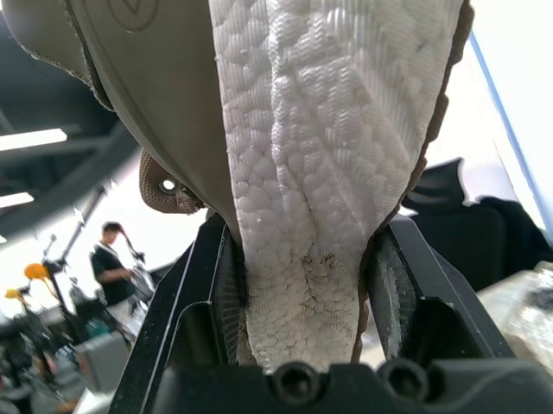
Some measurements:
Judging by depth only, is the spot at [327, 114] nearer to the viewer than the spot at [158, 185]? yes
